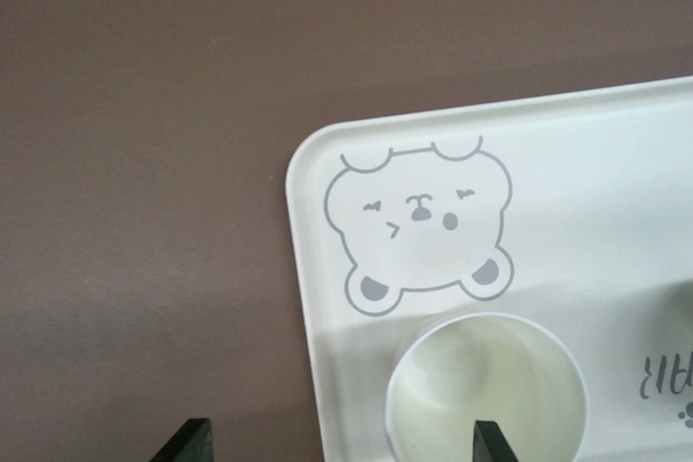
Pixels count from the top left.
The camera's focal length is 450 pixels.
<question>Is the part of the tray near (x=584, y=203) lost if only the left half of the frame is kept?</question>
<answer>yes</answer>
<question>If the cup near (x=487, y=366) were pushed to the right in the image, would it end up nearer the photo's centre?</question>
<answer>no</answer>
<question>If you push the cup near (x=487, y=366) sideways from its left side, as seen from the camera, does it move toward the gripper or away from the gripper?</question>
<answer>away from the gripper</answer>
